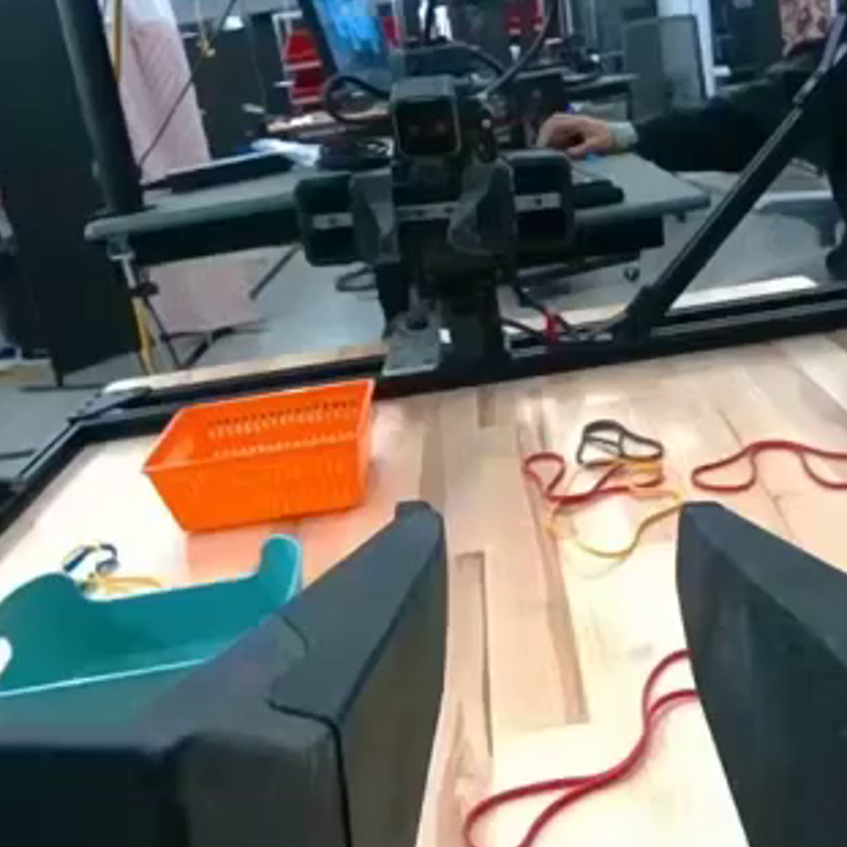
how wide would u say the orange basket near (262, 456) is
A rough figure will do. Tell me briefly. 6 inches, roughly.
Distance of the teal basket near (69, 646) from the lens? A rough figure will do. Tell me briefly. Somewhere near 18 inches.
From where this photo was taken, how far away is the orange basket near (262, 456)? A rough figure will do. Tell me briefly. Maybe 23 inches.
